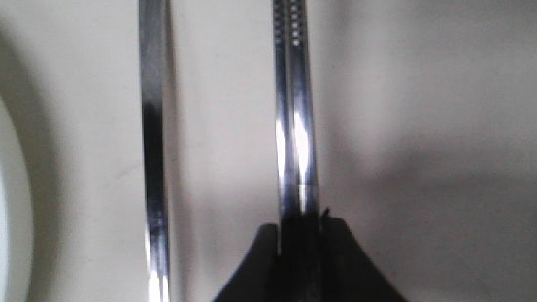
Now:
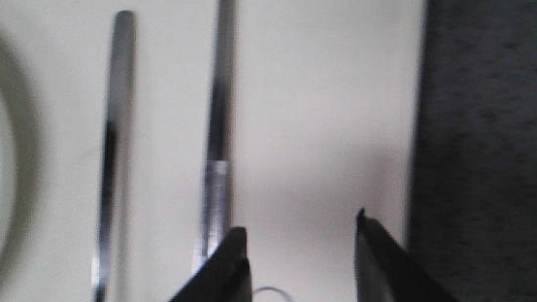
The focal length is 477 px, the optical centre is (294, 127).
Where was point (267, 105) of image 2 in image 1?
[364, 92]
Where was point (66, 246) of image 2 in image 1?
[109, 293]
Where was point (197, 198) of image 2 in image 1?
hidden
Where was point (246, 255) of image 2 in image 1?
on the gripper
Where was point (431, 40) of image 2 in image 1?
out of view
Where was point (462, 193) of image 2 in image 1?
out of view
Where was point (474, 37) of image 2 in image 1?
out of view
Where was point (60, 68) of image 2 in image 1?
[76, 60]
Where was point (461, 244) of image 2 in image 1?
out of view
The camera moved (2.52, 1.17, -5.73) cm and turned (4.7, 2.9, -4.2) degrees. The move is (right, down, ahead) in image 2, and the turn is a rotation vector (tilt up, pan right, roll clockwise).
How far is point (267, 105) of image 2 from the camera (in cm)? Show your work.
In image 1: (364, 92)
Lens distortion: small
Corrected for the turn = (364, 92) rotated by (-4.7, -2.9, 4.2) degrees = (340, 136)
Disparity in x = 340 - 267 = 73 px
Pixels from centre = 340 - 294 = 46 px
Depth = (focal length × move right - pixels from centre × move ahead) / disparity = (477 × 2.52 - 46 × (-5.73)) / 73 = (1202.04 - (-263.58)) / 73 = 1465.62 / 73 = 20.1 cm
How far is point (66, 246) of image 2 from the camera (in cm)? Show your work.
In image 1: (109, 293)
Lens distortion: small
Corrected for the turn = (109, 293) rotated by (-4.7, -2.9, 4.2) degrees = (60, 327)
Disparity in y = 327 - 246 = 81 px
Pixels from centre = 327 - 127 = 200 px
Depth = (focal length × move down - pixels from centre × move ahead) / disparity = (477 × 1.17 - 200 × (-5.73)) / 81 = (558.09 - (-1146)) / 81 = 1704.09 / 81 = 21.0 cm
